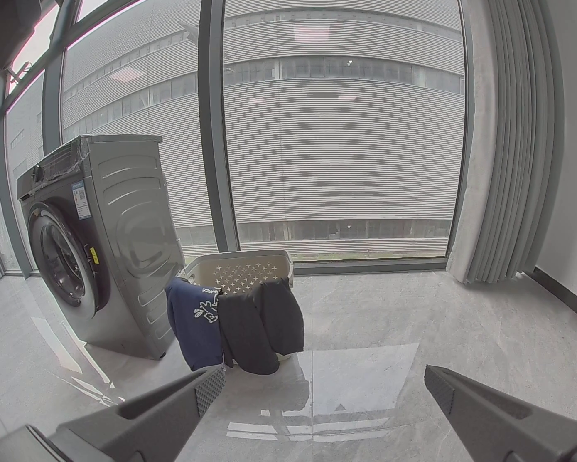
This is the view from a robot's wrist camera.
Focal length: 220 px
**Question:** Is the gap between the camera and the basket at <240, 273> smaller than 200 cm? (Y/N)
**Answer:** Y.

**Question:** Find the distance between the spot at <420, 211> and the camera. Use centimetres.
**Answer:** Somewhere near 121 cm.

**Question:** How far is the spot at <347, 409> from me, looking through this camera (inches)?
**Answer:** 19 in from the camera.

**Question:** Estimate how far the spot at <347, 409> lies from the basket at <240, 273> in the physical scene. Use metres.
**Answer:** It's about 0.62 m.

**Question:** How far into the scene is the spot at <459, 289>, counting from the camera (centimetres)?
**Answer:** Roughly 97 cm.

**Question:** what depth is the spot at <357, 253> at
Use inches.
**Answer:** 53 in, roughly.

